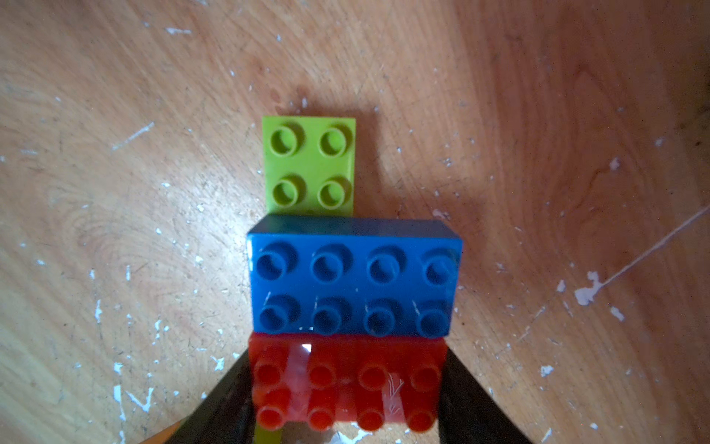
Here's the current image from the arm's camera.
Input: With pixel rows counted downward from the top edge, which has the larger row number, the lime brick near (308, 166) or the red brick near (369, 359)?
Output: the red brick
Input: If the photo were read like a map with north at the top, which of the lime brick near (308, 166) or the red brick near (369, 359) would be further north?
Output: the lime brick
